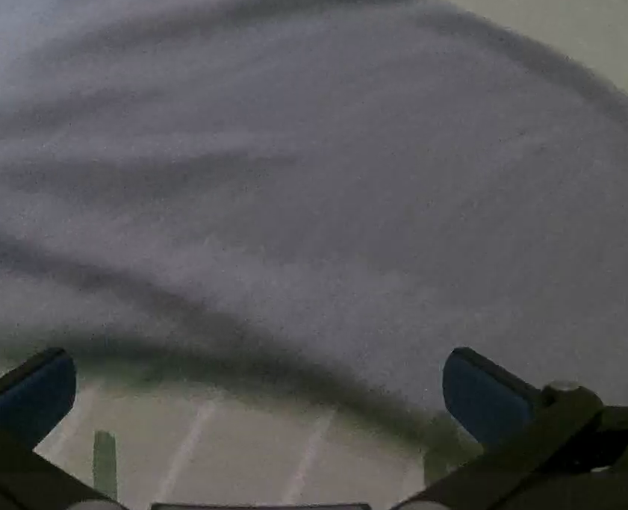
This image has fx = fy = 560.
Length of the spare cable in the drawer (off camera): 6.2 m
(1) How far does the camera sit from the grey garment located at (260, 142) (inches)? No need to be exact.
Solution: About 9 inches.
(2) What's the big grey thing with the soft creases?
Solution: It's a piece of grey cloth, though I can't tell exactly what kind of item it is.
(3) Report the depth value at point (249, 298). Answer in inches. No need to be exact.
Solution: Maybe 7 inches.
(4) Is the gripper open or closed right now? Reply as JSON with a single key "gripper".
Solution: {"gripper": "open"}
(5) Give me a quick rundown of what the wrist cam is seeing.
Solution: A large piece of grey fabric with soft folds fills most of the view. Under it is a pale surface with faint lighter lines, visible along the bottom and at the top right corner. Two dark gripper fingers with blue pads come in from the bottom corners.
(6) point (453, 444) vs point (132, 70), which is further away
Solution: I think point (132, 70).
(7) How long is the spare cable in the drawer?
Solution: The spare cable in the drawer is 6.2 m long.
